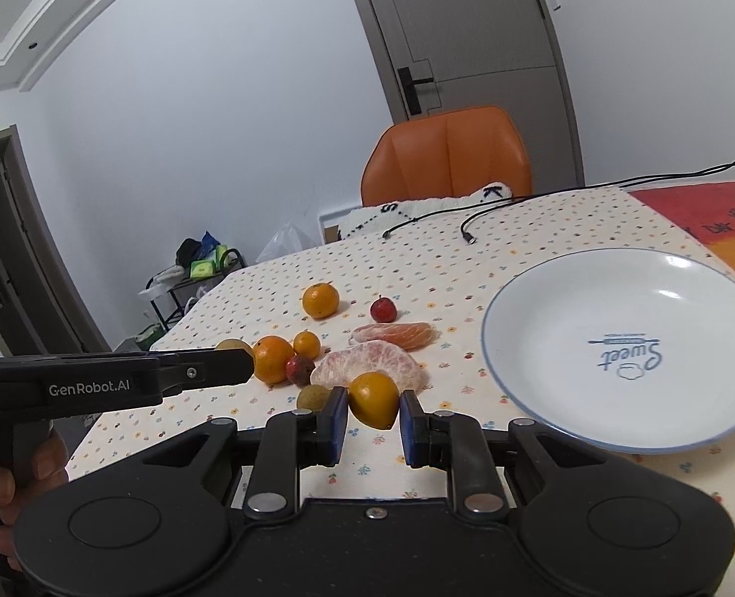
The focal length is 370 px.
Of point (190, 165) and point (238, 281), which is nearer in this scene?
point (238, 281)

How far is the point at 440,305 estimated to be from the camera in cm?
34.8

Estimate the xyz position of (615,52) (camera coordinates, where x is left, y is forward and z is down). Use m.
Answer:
(-0.868, 0.865, -0.885)

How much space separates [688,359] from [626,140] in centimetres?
132.0

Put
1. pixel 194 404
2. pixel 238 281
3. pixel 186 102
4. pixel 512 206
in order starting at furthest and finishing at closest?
pixel 186 102 → pixel 238 281 → pixel 512 206 → pixel 194 404

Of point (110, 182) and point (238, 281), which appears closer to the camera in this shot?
point (238, 281)

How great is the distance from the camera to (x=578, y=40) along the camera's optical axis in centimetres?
107.9

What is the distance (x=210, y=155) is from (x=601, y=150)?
1.929 m

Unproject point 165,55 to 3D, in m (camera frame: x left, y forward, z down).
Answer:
(1.133, 1.494, -1.356)

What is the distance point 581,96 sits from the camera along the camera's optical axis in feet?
4.236

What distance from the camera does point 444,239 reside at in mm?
497

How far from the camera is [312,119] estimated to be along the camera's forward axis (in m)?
1.646

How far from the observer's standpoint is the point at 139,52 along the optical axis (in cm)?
147.9

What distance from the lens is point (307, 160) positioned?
1746 mm

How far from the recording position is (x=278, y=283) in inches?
21.34

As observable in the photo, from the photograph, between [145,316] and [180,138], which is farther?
[145,316]

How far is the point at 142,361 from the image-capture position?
4.99 inches

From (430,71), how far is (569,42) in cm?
68.0

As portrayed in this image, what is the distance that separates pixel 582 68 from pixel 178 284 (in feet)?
7.700

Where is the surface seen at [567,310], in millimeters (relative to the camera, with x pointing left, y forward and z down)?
(-156, 259, 9)

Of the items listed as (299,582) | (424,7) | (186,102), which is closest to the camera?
(299,582)

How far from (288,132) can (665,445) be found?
1881mm

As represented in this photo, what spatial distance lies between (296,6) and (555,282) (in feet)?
6.069
